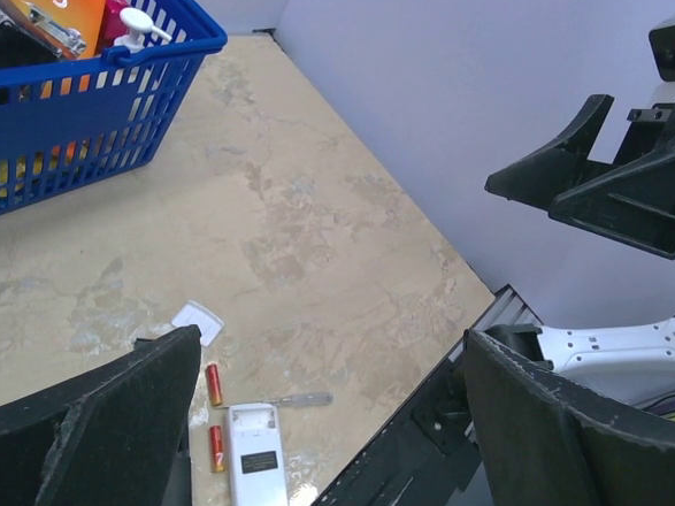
(1) What distance is the point at (115,61) from the camera at?
(A) 389 millimetres (B) 109 millimetres (C) 206 millimetres (D) 58 millimetres
Solution: A
(2) The point at (147,128) is it farther from camera than the point at (483,35)?
(A) Yes (B) No
Solution: B
(3) farther from camera: the point at (40,98) than the point at (391,291)?
(A) No (B) Yes
Solution: A
(4) In terms of distance from the camera, by what margin does the point at (291,60) exceed the point at (360,273)?
(A) 585 millimetres (B) 2358 millimetres (C) 292 millimetres (D) 1175 millimetres
Solution: C
(5) What's the 3D distance the point at (291,60) to the point at (115,61)?
(A) 643 millimetres (B) 979 millimetres (C) 423 millimetres
Solution: A
